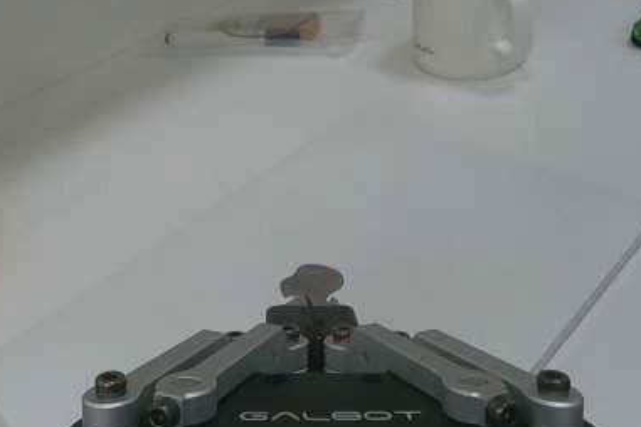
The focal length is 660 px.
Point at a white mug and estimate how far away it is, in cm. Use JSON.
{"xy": [471, 7], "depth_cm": 48.8}
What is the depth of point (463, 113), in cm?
48.4
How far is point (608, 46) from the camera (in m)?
0.53
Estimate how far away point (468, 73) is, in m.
0.52
